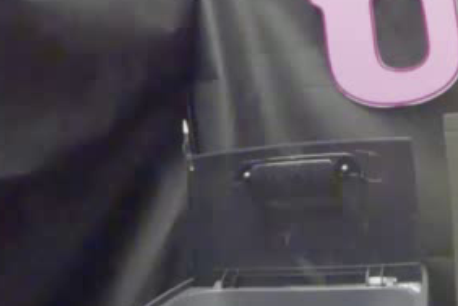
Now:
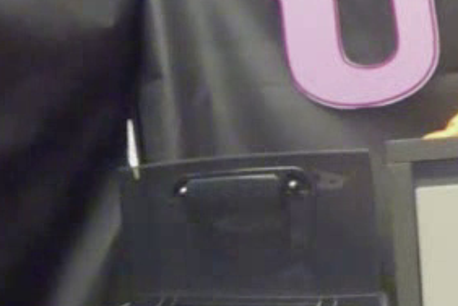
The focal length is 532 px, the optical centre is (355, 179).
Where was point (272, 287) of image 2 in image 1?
[324, 259]
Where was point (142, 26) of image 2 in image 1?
[198, 33]
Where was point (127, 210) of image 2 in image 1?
[190, 196]
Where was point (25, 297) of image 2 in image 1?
[96, 272]
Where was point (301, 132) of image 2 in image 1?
[342, 128]
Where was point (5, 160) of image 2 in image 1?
[85, 147]
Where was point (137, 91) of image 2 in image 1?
[194, 92]
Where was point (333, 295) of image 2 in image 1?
[380, 264]
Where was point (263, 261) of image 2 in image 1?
[318, 235]
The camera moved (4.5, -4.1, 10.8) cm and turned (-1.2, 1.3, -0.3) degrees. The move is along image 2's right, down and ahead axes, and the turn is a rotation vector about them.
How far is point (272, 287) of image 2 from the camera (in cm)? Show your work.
Match in image 1: (324, 259)
Lens distortion: too large to triangulate
Estimated depth ≈ 66.5 cm
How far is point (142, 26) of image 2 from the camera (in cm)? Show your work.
Match in image 1: (198, 33)
Lens distortion: too large to triangulate
Estimated depth ≈ 81.7 cm
